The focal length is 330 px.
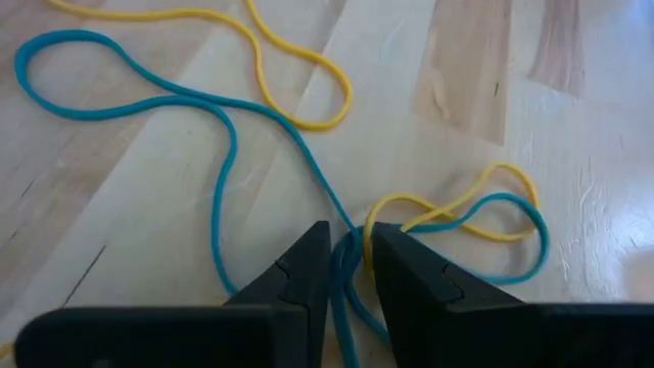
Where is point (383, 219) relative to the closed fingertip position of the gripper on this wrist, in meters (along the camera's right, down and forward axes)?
(0.010, -0.006, 0.008)

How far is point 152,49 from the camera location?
13.0cm

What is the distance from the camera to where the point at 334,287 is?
103 mm

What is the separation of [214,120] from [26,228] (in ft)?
0.210

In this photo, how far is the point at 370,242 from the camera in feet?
0.363

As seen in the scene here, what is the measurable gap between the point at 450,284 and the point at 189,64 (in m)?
0.121

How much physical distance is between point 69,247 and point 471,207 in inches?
5.25

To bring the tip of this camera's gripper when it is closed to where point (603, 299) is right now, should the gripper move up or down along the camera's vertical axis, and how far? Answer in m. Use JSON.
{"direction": "down", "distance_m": 0.024}

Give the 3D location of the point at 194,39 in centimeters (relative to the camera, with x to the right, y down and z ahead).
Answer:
(-5.4, -5.9, 13.6)

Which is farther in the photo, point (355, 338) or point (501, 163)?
point (501, 163)

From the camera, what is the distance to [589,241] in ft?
0.425

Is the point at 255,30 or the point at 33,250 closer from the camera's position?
the point at 33,250

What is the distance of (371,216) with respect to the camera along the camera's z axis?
11.4cm

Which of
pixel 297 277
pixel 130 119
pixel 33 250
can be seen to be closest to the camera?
pixel 297 277

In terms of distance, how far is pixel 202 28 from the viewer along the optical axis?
139mm

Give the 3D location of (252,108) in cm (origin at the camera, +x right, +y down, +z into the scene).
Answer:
(-2.7, -2.8, 12.5)

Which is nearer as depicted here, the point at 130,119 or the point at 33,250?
the point at 33,250

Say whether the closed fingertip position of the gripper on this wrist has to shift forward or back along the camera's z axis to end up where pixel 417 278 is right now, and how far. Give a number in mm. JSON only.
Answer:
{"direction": "back", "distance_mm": 38}

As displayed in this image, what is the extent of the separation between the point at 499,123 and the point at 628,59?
4.42 inches

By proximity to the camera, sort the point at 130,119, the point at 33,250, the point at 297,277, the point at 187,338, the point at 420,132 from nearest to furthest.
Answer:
1. the point at 187,338
2. the point at 297,277
3. the point at 33,250
4. the point at 130,119
5. the point at 420,132

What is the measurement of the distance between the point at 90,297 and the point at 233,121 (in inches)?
2.77

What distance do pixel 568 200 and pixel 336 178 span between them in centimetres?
9.8

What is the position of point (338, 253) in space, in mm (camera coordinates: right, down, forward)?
(4, 23, 108)

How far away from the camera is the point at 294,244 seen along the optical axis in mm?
85

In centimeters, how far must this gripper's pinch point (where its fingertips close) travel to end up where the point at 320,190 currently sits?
2.2

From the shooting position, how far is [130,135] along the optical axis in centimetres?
11.3

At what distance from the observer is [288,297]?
60 mm
